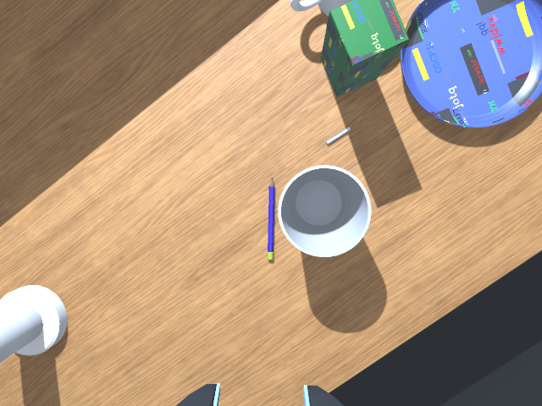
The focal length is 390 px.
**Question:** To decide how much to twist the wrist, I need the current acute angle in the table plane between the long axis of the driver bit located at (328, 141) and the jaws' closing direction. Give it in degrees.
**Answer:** 34°

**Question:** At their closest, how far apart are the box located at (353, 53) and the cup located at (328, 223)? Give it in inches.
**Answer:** 3 inches

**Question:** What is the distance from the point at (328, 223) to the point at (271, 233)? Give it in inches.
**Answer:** 3 inches

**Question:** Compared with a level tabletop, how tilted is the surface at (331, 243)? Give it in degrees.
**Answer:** 83°

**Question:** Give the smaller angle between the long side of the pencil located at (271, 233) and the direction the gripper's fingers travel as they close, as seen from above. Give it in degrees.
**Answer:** 90°

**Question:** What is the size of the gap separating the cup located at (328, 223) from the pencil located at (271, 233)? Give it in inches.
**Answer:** 1 inch

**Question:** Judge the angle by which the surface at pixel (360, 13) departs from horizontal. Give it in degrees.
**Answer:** 0°

